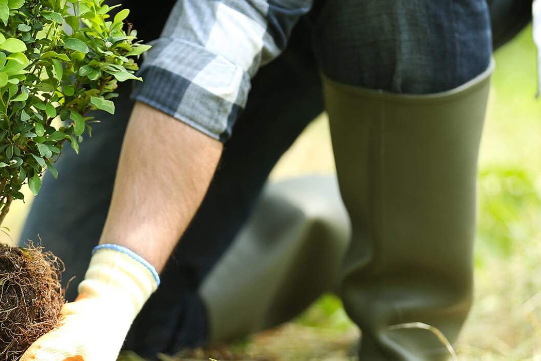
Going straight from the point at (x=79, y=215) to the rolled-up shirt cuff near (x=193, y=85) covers 0.6 m.
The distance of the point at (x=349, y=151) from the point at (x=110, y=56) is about 0.5 m.
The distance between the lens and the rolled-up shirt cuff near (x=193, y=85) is 1.0 m.
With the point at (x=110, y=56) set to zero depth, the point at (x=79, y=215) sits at 0.6 m.
